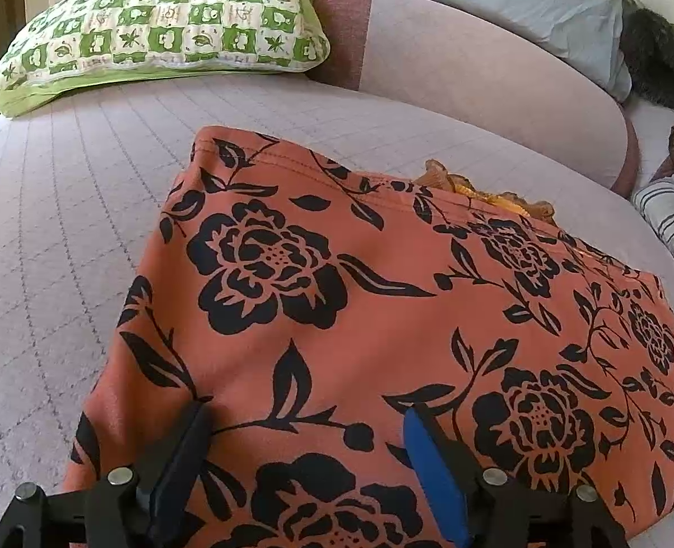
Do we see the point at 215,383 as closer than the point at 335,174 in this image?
Yes

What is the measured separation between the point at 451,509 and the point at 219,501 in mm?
71

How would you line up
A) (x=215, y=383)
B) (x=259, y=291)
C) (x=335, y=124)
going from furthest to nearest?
(x=335, y=124)
(x=259, y=291)
(x=215, y=383)

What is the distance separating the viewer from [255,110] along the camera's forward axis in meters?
0.354

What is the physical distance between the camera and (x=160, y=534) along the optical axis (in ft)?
0.173

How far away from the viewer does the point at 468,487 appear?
0.226ft

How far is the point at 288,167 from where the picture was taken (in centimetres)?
21.5

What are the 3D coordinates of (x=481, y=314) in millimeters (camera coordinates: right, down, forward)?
(79, 20, 176)

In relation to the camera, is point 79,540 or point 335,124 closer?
point 79,540

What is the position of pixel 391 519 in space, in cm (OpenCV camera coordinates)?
(2.1, 8.2, 9.5)

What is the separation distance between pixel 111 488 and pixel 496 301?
20.0 cm

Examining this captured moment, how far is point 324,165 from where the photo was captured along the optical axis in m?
0.230

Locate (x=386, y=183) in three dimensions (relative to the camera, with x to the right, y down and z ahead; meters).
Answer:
(0.039, -0.071, 0.260)

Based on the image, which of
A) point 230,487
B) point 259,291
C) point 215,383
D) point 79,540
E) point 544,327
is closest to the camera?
point 79,540

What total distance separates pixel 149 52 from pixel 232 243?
401mm

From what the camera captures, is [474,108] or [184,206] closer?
[184,206]

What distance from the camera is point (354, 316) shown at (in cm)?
15.4

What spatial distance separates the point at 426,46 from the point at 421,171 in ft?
1.194

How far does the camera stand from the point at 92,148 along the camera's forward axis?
253mm

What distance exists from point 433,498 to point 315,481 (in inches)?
1.63

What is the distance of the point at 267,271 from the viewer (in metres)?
0.155

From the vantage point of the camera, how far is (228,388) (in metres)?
0.117

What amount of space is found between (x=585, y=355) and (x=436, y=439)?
6.03 inches
